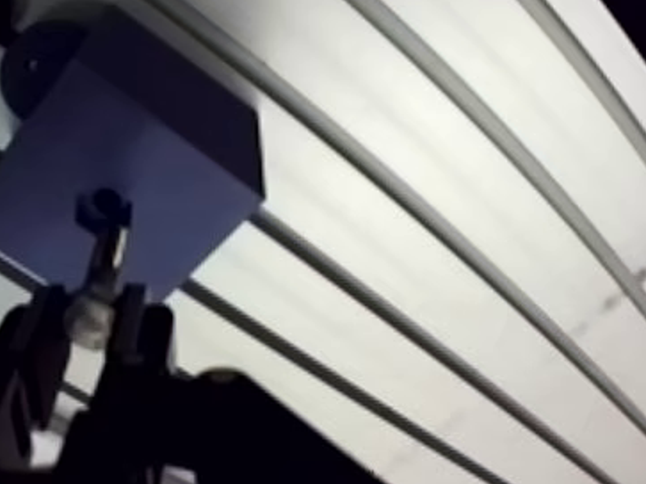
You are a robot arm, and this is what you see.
<question>dist the surface at [552, 436] to the surface at [516, 472]? Tell me briefly.</question>
<answer>About 34 millimeters.</answer>
<question>How far away from the viewer does the surface at [552, 436] sit? Tell me briefly.</question>
<answer>Somewhere near 423 millimeters.</answer>
<question>Depth reading at the surface at [237, 237]? Tell me briefly.</question>
<answer>It's 304 millimeters away.</answer>
<question>What's the 3D distance the surface at [411, 109] to the surface at [436, 388]? Tell me briefly.</question>
<answer>167 millimeters</answer>
<question>between the surface at [290, 40] and the surface at [516, 472] which is further from camera
Tell me briefly.</question>
<answer>The surface at [516, 472], it's more distant.</answer>
<question>distance the surface at [290, 40] and the surface at [237, 237]
Tell me briefly.</question>
<answer>Around 94 millimeters, point to point.</answer>
<question>Distance to the surface at [436, 388] exceeds distance to the surface at [411, 109] by how much? Tell me briefly.</question>
<answer>I'd say 94 millimeters.</answer>
